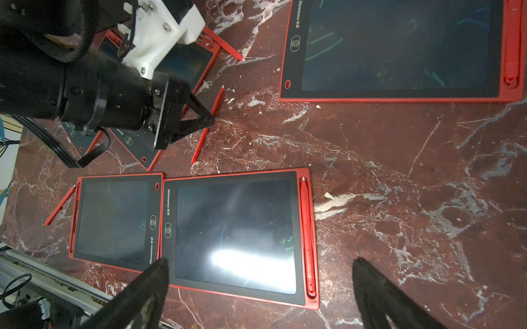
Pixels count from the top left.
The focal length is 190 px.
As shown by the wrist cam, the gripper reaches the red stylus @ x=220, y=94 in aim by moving up.
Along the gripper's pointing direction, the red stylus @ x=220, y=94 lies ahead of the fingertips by 9.0 inches.
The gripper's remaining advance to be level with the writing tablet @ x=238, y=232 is 4.5 inches.
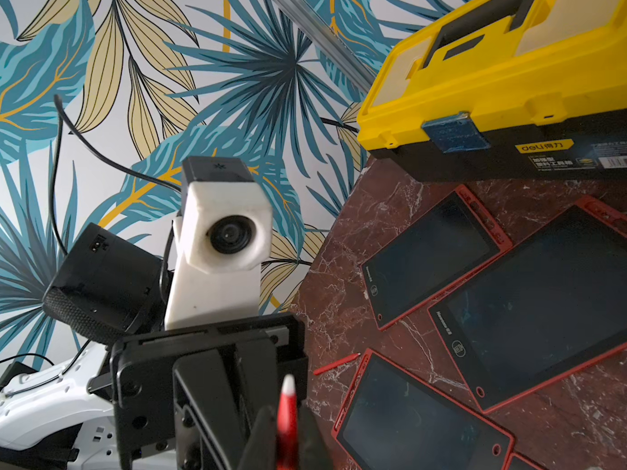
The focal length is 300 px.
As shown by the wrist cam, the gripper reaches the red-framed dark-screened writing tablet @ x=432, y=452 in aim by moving down.
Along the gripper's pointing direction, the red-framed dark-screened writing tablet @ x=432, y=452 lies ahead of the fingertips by 6.4 inches.
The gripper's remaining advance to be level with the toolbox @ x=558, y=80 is 9.2 inches.
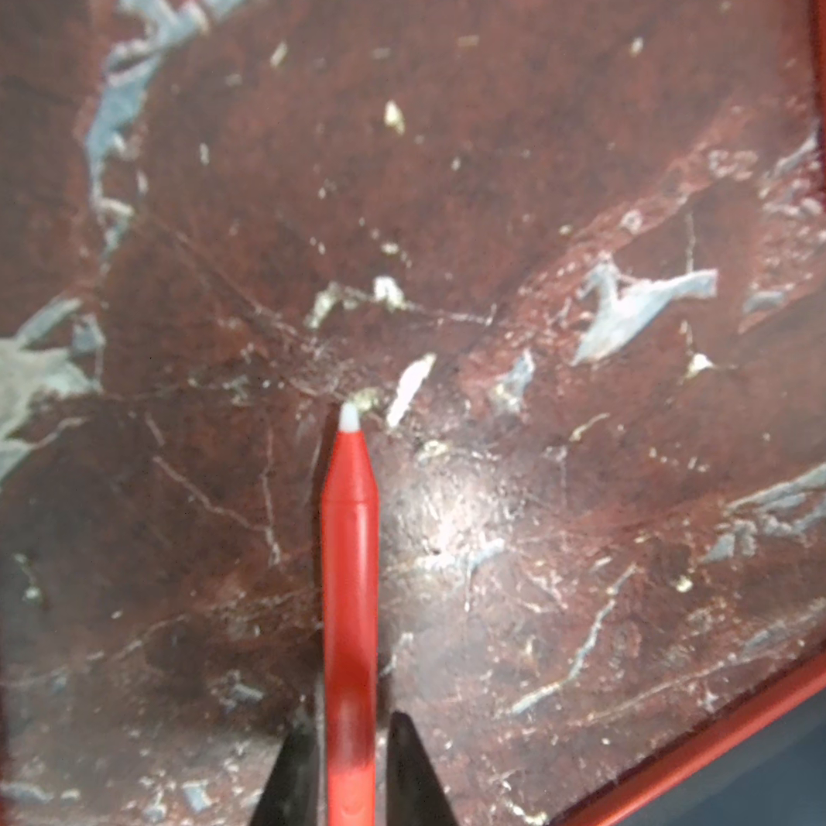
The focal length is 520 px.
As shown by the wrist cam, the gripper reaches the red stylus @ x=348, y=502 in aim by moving up.
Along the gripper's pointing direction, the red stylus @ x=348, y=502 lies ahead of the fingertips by 0.2 inches.
